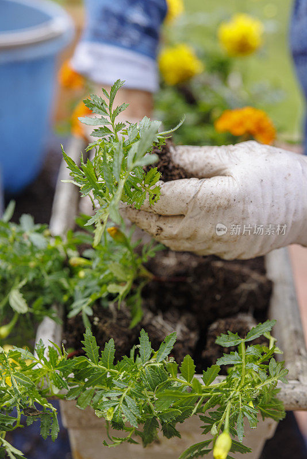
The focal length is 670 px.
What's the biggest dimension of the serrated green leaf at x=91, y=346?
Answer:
0.029 meters
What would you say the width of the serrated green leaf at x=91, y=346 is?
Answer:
0.011 meters
